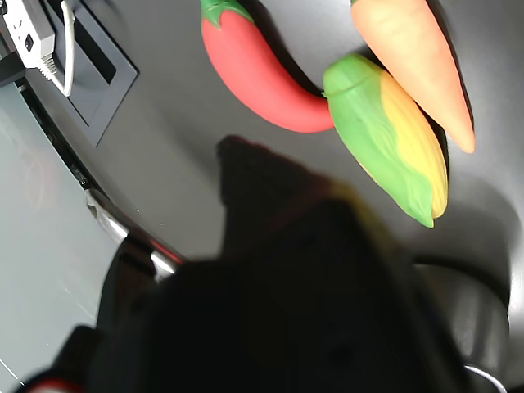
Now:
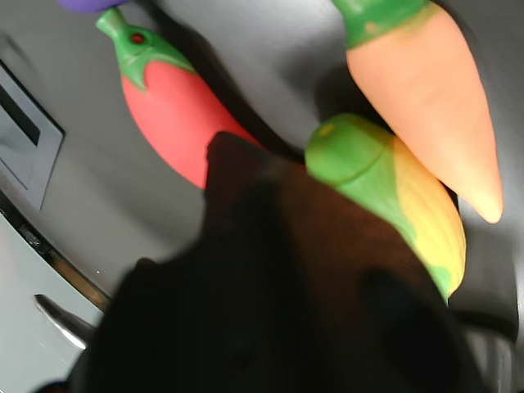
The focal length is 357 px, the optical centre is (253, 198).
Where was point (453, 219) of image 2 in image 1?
[428, 134]
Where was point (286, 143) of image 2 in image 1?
[313, 83]
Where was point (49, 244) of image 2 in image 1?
[95, 183]
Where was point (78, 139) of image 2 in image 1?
[150, 77]
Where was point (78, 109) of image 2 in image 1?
[155, 52]
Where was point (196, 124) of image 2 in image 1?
[251, 55]
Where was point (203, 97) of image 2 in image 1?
[258, 39]
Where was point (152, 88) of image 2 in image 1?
[224, 27]
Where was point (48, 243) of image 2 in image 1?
[95, 183]
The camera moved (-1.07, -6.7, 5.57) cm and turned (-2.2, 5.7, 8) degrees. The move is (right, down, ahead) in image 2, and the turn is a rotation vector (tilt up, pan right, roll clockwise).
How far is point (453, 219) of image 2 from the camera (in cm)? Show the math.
In image 1: (428, 134)
Lens distortion: too large to triangulate
Estimated depth: about 13.7 cm
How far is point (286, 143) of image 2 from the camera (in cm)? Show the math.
In image 1: (313, 83)
Lens distortion: too large to triangulate
Estimated depth: about 18.4 cm
